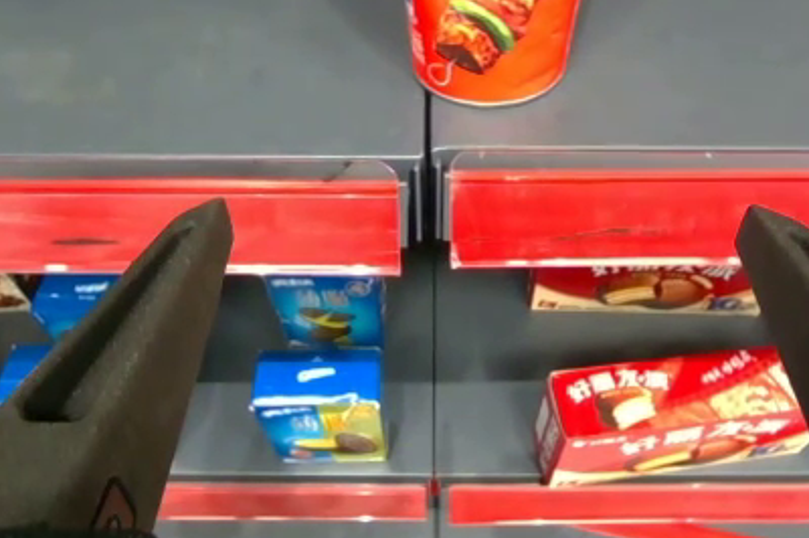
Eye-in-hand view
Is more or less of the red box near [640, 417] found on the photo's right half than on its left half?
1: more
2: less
1

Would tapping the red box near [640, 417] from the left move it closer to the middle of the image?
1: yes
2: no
2

